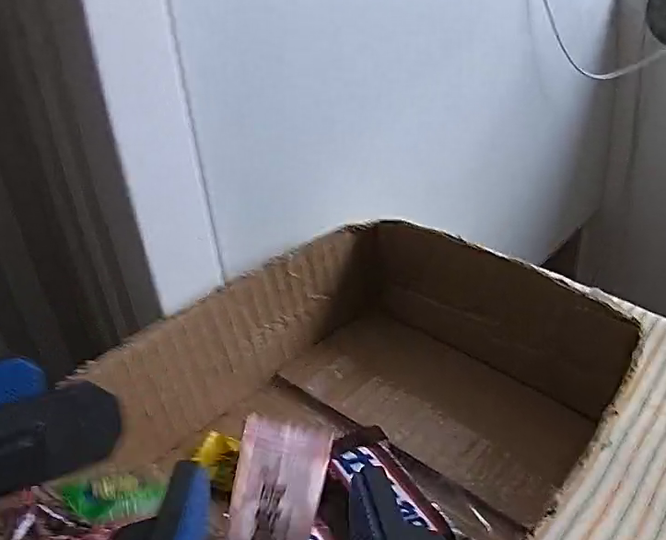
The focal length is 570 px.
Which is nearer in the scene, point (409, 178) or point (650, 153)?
point (409, 178)

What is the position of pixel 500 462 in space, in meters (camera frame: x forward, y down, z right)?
(0.234, 0.083, 0.076)

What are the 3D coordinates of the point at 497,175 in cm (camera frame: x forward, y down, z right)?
(47.9, -8.4, 14.4)

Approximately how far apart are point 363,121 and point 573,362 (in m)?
0.18

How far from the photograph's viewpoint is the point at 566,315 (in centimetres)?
24.6

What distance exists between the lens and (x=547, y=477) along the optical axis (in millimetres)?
224

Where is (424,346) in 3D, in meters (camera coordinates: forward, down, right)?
(0.305, 0.041, 0.050)

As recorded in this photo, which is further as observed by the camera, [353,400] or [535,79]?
[535,79]

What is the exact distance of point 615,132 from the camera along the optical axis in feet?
2.23

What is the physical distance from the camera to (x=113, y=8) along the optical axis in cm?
18.9

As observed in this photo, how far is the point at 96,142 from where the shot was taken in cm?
22.4

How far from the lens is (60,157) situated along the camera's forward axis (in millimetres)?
273

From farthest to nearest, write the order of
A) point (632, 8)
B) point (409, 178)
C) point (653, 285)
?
1. point (653, 285)
2. point (632, 8)
3. point (409, 178)

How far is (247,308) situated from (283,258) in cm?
3.1

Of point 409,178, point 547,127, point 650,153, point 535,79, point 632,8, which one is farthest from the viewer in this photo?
point 650,153

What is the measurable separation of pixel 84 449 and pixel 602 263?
0.81 meters

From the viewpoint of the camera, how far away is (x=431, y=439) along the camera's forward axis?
0.816ft

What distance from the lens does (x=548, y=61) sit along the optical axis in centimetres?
48.8

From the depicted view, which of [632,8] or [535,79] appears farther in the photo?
[632,8]

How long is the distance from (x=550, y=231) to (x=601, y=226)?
0.20m

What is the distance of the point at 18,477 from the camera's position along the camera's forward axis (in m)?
0.09

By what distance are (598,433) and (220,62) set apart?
0.704ft

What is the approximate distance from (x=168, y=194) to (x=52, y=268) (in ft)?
0.50
